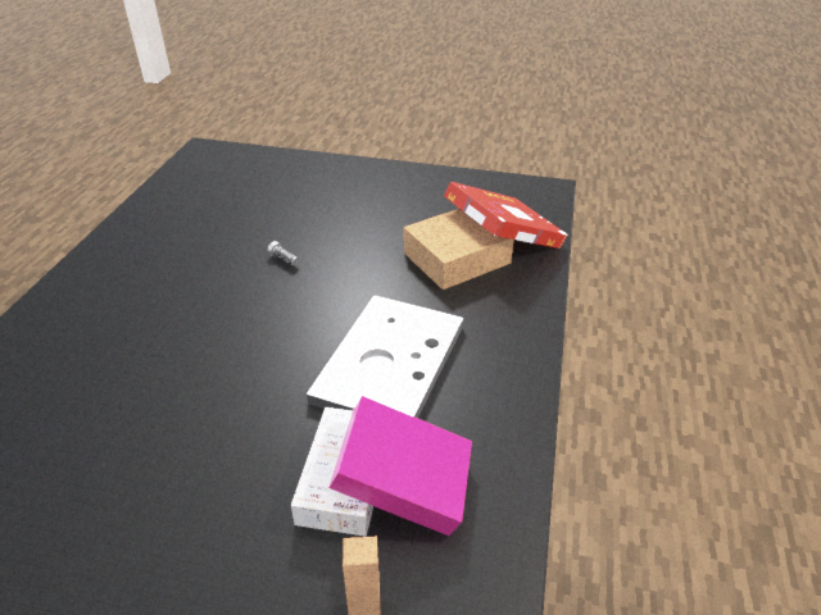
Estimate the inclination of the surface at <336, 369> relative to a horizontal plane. about 0 degrees
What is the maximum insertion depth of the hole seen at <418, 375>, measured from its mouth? about 1.2 cm
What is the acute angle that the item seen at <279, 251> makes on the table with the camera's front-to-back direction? about 48 degrees
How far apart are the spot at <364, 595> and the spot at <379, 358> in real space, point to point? about 27.5 cm
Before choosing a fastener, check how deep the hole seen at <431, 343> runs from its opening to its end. about 1.1 cm
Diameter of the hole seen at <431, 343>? about 1.6 cm
